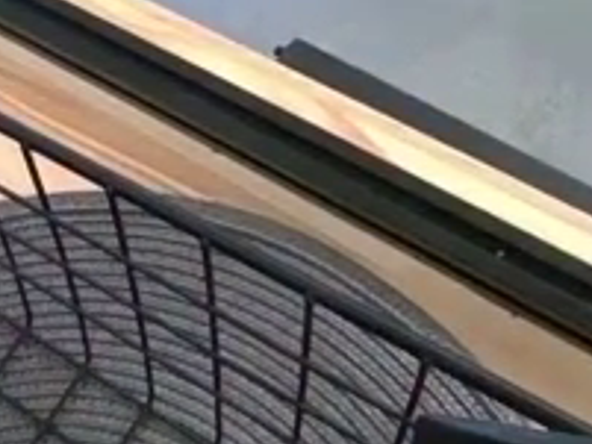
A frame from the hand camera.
> Depth reading at the spot at pixel x=66, y=319 (cm)? No need to be exact.
Around 36 cm.
> If you measured from the camera, how much farther would the spot at pixel x=587, y=60 be than the spot at pixel x=372, y=242 (cm)? No need to be exact.
Around 103 cm.
> At what distance from the camera does the spot at pixel x=434, y=389 appear (cm)? No need to be exact.
Around 34 cm.
> Is the spot at pixel x=387, y=274 farther from the camera than the spot at pixel x=516, y=86, or is it the other way around?
The spot at pixel x=516, y=86.
> Distance of the spot at pixel x=213, y=98 from the lens (cm)? No need to be exact.
Around 39 cm.
> Determine the distance from the spot at pixel x=516, y=86 to the spot at pixel x=66, y=319. Answer in cm. No need to be exact.
Around 111 cm.
> The spot at pixel x=587, y=60 and the spot at pixel x=372, y=242: distance (cm)? No need to be exact.
Around 111 cm.
